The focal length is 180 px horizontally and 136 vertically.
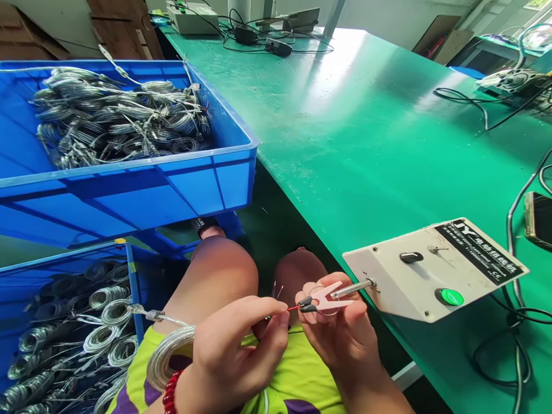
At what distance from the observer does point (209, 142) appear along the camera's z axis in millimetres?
517

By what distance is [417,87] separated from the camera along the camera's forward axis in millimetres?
676

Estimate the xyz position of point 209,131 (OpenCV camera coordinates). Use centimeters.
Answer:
(-18.9, -28.6, 50.7)

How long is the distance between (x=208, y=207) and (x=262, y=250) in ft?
2.163

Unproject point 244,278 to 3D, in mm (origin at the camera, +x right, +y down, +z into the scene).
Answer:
(-48, 146, 279)

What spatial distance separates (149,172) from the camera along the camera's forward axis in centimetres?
23.3

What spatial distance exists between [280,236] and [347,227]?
0.801m

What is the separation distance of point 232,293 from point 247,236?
28.64 inches

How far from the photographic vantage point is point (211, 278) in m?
0.265

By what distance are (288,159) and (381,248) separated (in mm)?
244

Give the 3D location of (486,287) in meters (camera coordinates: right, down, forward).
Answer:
(0.207, 0.105, 0.190)

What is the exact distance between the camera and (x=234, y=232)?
32.83 inches

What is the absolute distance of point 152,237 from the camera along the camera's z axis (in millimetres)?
653

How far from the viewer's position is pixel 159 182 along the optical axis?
0.251m

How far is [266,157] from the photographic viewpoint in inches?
13.39

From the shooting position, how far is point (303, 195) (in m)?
0.296

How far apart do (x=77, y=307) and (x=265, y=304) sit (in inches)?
42.71
